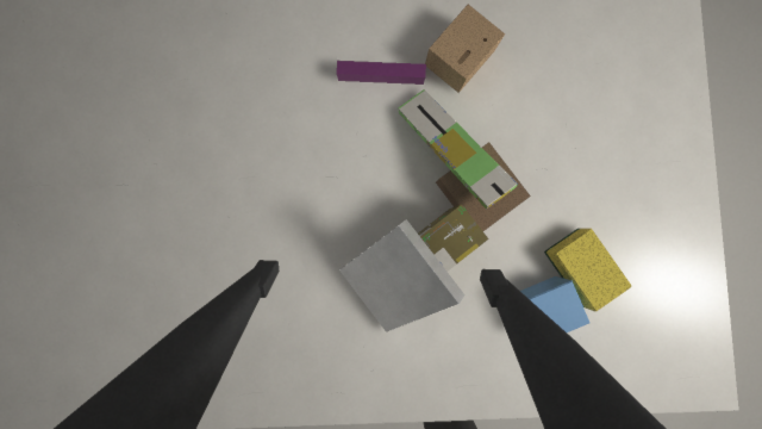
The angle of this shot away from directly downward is 3°.
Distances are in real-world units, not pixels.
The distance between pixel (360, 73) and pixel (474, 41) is 15 cm.
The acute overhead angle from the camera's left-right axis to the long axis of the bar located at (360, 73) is 3°.
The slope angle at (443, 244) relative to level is 0°.
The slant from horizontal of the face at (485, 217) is 0°.
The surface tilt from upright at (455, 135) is 72°.
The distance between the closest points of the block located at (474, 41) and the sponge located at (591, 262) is 24 cm.
